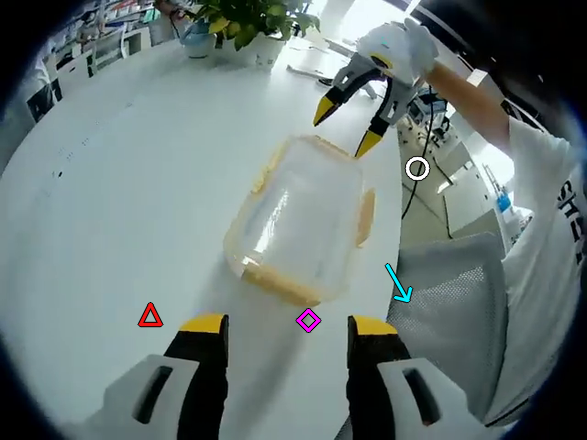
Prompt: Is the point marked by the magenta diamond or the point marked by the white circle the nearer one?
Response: I'd say the point marked by the magenta diamond.

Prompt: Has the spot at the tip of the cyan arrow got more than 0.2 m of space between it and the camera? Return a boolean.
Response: True

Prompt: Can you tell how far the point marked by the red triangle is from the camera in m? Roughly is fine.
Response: The point marked by the red triangle sits about 0.14 m away.

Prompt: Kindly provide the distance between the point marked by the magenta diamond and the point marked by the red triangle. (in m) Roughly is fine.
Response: I'd say 0.17 m.

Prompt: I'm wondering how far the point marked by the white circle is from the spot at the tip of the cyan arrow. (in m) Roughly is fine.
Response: I'd say 2.55 m.

